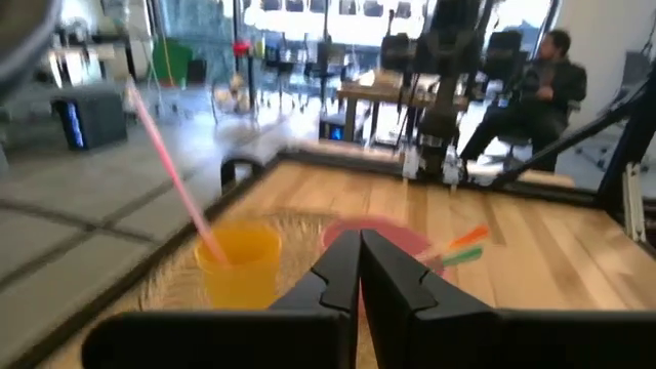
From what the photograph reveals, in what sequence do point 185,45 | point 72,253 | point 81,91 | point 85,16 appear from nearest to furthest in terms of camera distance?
point 72,253 < point 81,91 < point 85,16 < point 185,45

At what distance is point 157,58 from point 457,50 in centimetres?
546.6

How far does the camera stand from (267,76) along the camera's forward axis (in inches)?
184.20

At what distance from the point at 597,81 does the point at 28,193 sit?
18.643ft

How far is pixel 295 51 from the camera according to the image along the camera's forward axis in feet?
14.698

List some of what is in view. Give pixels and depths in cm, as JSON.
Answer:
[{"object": "table", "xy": [492, 238], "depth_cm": 58.2}, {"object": "cup", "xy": [238, 269], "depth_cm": 30.0}]

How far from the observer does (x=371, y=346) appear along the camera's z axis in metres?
0.359

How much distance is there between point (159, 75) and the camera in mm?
4927

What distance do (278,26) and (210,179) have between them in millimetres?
2795

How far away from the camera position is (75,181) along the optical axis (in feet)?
8.307

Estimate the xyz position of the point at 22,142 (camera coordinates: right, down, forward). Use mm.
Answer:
(-2964, -429, 3155)

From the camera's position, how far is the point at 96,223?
6.728ft

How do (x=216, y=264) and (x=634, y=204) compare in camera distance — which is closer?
(x=216, y=264)

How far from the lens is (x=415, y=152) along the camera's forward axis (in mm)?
816

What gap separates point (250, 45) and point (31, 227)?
3.386m

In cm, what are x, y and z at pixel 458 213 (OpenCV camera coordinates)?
(25.5, 5.2, 65.8)

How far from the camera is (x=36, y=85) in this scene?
3.066m

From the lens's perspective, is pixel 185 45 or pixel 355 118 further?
pixel 185 45
